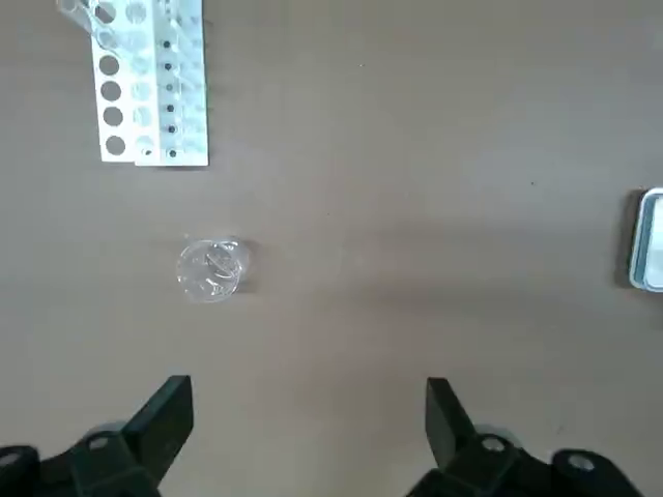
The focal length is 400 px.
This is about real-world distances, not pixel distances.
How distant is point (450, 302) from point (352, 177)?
0.238 m

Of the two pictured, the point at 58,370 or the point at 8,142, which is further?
the point at 58,370

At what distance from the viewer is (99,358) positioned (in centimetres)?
60.3

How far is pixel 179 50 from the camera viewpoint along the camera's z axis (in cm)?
53.7

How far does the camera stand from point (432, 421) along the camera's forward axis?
0.438 ft

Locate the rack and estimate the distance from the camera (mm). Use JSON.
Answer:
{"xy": [149, 83], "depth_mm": 459}

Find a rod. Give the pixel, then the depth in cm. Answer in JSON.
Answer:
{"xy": [91, 25], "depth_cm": 41.5}

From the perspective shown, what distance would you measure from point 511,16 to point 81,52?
59.1 centimetres

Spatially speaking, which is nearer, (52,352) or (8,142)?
(8,142)

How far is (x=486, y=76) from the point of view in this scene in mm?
562

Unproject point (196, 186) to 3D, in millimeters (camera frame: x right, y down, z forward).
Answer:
(-195, -96, 571)

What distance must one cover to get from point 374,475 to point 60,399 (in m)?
0.505

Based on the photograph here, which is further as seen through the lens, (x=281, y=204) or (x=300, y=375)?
(x=300, y=375)

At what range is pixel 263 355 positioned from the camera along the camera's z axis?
2.002 feet

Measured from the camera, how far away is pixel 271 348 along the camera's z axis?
0.609 metres

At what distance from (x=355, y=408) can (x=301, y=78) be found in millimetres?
497

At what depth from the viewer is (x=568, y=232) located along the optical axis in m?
0.598

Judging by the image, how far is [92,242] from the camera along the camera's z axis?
1.897 ft

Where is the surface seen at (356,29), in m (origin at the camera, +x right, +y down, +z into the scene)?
(0.032, -0.309, 0.548)
